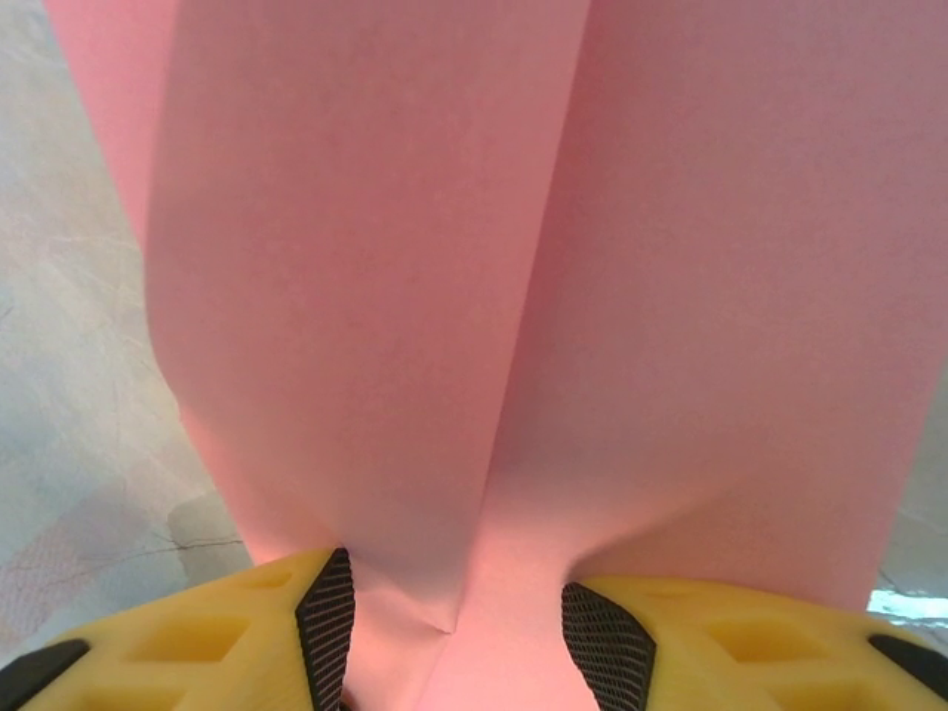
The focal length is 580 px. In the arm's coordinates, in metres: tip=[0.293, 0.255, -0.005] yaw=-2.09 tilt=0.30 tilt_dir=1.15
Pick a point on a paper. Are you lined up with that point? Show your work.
Paper: at (445, 296)
Where the gripper would land: (476, 577)
Offset right in the image ≈ -0.002 m
Offset up in the image ≈ 0.050 m
Image right, in the arm's axes = (cos(yaw), sin(yaw)) = (cos(-2.09), sin(-2.09)) = (-0.496, -0.868)
Image up, in the arm's axes = (-sin(yaw), cos(yaw)) = (0.868, -0.496)
Move = offset right * image right + offset up * image up = -0.002 * (-0.496, -0.868) + 0.050 * (0.868, -0.496) = (0.044, -0.023) m
Goal = tip + move = (0.293, 0.255) + (0.044, -0.023) = (0.337, 0.232) m
Distance to move = sqrt(0.044^2 + (-0.023)^2) = 0.050 m
Lined up (within 0.02 m)? 0.050 >= 0.02, so no
